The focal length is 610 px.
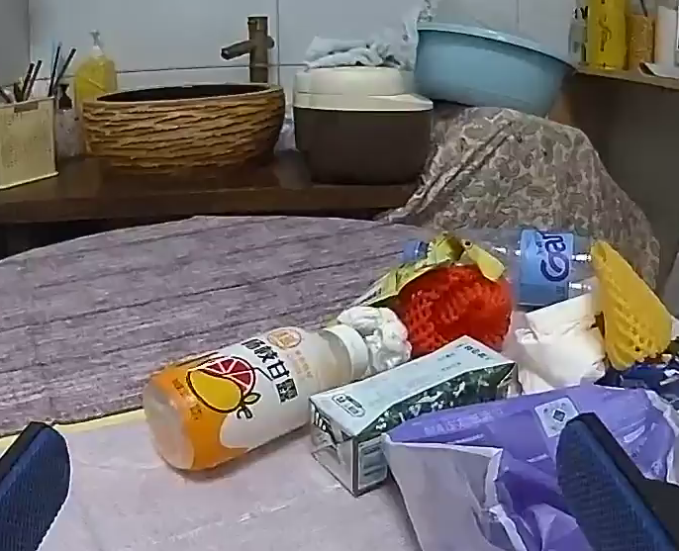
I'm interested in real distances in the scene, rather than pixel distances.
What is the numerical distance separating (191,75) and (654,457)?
49.99 inches

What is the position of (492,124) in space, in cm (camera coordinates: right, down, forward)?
(26.4, -25.7, 99.9)

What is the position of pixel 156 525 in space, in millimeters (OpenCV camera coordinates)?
(-93, 130, 285)

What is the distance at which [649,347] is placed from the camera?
0.360 metres

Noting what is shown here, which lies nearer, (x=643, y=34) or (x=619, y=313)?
(x=619, y=313)

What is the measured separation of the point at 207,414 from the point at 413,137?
2.445 ft

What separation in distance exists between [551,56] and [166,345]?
2.914 ft

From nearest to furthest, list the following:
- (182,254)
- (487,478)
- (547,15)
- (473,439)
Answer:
(487,478), (473,439), (182,254), (547,15)

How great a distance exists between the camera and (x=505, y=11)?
4.431ft

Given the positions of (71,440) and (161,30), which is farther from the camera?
(161,30)

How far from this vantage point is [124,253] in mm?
644

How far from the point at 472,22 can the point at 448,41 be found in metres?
0.057

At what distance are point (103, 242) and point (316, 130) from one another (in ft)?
1.350

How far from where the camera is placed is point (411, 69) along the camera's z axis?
1.024 meters

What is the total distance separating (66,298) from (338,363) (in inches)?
11.93

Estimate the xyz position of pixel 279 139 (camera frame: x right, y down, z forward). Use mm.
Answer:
(-119, -270, 1190)

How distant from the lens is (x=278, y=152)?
1170 millimetres

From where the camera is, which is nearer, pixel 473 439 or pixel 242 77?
pixel 473 439

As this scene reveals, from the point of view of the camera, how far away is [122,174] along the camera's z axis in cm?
103.9

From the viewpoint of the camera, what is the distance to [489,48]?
100.8cm

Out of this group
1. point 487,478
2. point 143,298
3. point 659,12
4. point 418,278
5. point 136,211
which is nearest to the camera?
point 487,478

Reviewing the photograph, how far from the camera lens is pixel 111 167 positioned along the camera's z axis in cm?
99.6

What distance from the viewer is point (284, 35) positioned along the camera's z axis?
129.6 centimetres
